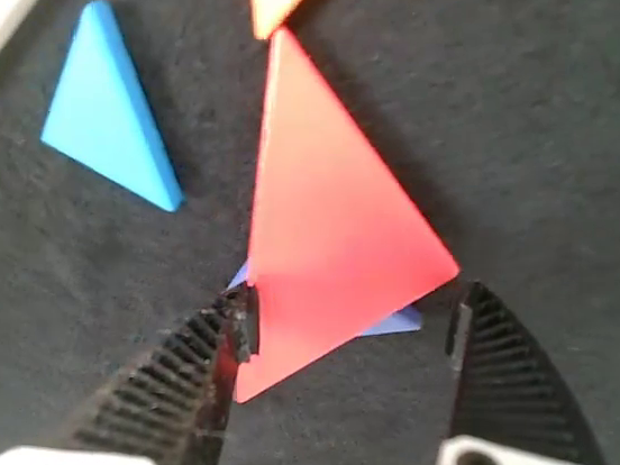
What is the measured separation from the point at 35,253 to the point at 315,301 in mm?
83

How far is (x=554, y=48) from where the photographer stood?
0.10 meters

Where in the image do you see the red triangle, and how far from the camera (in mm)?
(325,226), 125 mm

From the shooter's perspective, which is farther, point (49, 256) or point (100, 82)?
point (49, 256)

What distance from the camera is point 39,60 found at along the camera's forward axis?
11.5 centimetres

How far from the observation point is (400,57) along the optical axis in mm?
106

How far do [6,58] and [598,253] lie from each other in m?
0.15

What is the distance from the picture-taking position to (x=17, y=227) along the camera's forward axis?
14.2 centimetres

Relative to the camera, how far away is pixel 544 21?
3.92 inches

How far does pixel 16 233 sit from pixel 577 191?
14.7cm

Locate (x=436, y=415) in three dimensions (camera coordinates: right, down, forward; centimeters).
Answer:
(4.2, 6.0, 16.8)

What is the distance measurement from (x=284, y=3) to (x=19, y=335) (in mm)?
139

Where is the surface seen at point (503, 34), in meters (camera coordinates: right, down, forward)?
(0.038, -0.039, 0.101)

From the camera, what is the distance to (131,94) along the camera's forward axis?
0.384 ft

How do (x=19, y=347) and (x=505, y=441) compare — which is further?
(x=19, y=347)

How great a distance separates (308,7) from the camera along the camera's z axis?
105 mm

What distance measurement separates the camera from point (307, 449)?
0.19 metres

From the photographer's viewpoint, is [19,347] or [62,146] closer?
[62,146]
